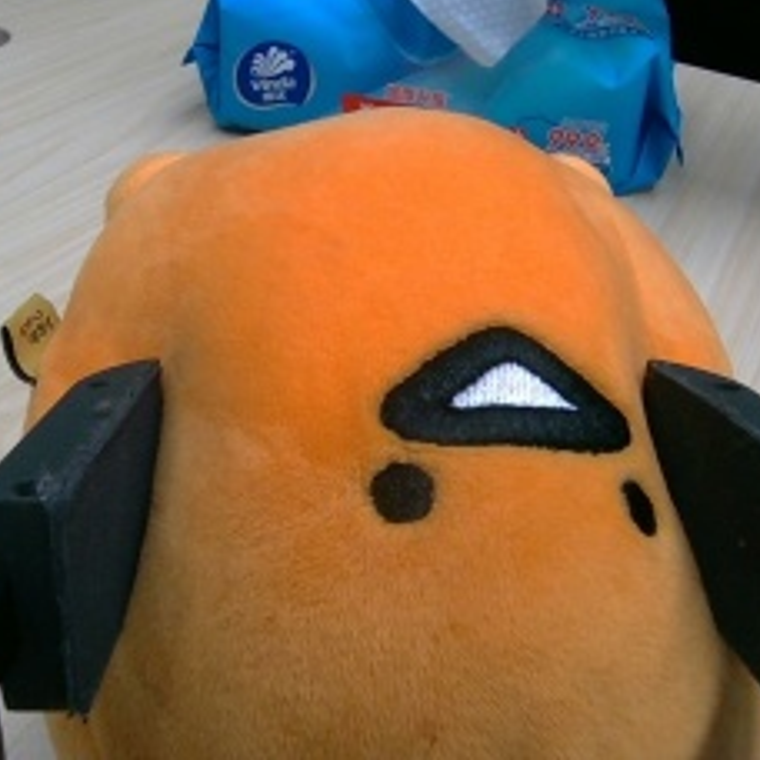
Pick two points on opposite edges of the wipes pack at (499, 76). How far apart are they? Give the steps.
Actual span ≈ 19.7 cm
Endpoints: (201, 76), (671, 76)
Span in the image = 671 − 201 = 470 px
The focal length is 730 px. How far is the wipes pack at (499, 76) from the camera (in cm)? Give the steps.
Distance from the camera = focal length × actual span / span in the image = 730 × 19.7 / 470 = 30.6 cm
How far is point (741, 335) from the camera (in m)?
0.246
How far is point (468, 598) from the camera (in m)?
0.071
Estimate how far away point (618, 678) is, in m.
0.070
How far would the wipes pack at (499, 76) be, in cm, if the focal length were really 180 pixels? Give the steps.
Distance from the camera = focal length × actual span / span in the image = 180 × 19.7 / 470 = 7.5 cm
